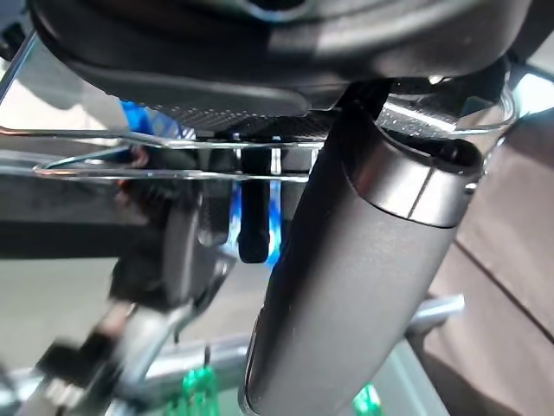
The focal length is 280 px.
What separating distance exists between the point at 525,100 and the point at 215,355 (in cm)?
107.9

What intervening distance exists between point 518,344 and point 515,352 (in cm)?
2.9

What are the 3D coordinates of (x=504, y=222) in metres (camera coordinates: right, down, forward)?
(0.727, 0.059, 0.922)

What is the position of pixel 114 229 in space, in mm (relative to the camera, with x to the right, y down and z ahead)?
(-442, 65, 732)

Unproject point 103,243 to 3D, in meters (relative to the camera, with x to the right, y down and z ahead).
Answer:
(-0.481, 0.103, 0.748)

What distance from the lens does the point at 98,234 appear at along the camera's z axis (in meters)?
0.72

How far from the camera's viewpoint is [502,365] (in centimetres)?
94.0

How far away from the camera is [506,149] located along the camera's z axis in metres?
0.92

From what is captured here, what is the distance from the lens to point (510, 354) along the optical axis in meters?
0.92

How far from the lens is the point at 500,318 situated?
952mm

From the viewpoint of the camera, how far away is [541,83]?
79.2 cm

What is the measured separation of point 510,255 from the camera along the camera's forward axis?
902 mm

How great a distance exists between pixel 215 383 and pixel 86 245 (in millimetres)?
504

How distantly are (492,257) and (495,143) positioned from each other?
38.8cm

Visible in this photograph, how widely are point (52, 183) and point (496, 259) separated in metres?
1.27

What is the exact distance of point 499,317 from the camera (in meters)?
0.95

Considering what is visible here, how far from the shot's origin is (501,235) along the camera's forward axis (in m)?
0.93
